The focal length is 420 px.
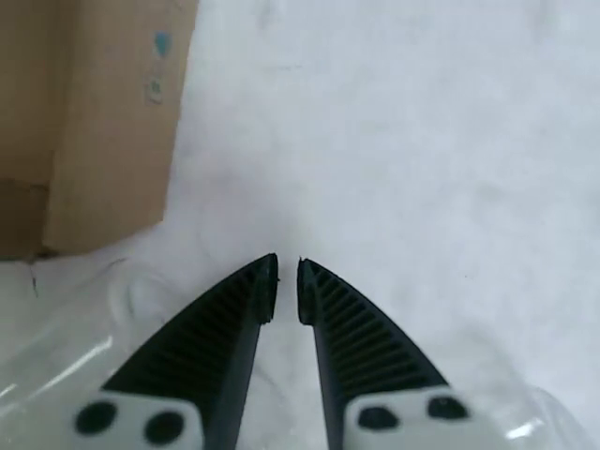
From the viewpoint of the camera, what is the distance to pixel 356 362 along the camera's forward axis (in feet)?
0.308

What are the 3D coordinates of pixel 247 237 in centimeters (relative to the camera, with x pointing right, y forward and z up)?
(-2.3, 15.9, -0.5)

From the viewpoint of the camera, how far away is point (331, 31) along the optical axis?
0.148 meters

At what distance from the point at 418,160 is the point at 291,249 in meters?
0.058

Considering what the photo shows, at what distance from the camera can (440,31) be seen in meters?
0.148

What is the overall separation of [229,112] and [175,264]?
0.060m

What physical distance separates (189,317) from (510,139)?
12.8 cm

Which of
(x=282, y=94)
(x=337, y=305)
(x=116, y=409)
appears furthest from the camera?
(x=282, y=94)

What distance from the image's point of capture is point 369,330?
103mm

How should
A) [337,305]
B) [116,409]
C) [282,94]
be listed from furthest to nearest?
[282,94]
[337,305]
[116,409]

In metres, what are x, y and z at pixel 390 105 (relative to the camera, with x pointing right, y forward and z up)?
(0.029, 0.153, 0.043)

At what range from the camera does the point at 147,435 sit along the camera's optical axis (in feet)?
0.235

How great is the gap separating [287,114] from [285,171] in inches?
0.80

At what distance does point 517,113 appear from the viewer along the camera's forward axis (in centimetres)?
15.5

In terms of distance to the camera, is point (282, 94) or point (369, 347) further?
point (282, 94)

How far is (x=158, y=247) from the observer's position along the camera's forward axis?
159 millimetres

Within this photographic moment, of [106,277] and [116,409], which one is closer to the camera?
[116,409]

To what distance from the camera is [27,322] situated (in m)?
0.150

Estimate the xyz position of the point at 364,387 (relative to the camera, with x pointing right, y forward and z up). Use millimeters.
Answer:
(11, 87, -33)

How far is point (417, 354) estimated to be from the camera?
0.313 ft

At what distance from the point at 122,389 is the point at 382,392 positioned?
51 mm

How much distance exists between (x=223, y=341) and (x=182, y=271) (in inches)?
2.70
